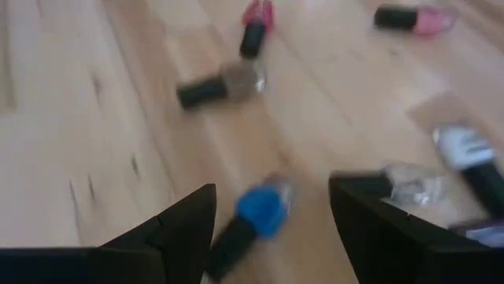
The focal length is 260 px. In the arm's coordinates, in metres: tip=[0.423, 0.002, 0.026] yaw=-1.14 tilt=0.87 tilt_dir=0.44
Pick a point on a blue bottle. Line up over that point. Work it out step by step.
Blue bottle: pixel (257, 212)
Going straight down, the gripper lands at: (274, 208)
Offset right in the picture ≈ -0.009 m
Offset up in the picture ≈ -0.003 m
Picture right, in the arm's axes = (cos(yaw), sin(yaw)) = (cos(-1.14), sin(-1.14)) = (0.418, -0.909)
Picture up, in the arm's axes = (-sin(yaw), cos(yaw)) = (0.909, 0.418)
Move = offset right * picture right + offset up * picture up = -0.009 * (0.418, -0.909) + (-0.003) * (0.909, 0.418) = (-0.006, 0.007) m
Target = tip + move = (0.423, 0.002) + (-0.006, 0.007) = (0.417, 0.009) m
Distance to move = sqrt((-0.006)^2 + 0.007^2) = 0.009 m
Lined up to begin with (within 0.02 m)? 0.009 < 0.02, so yes
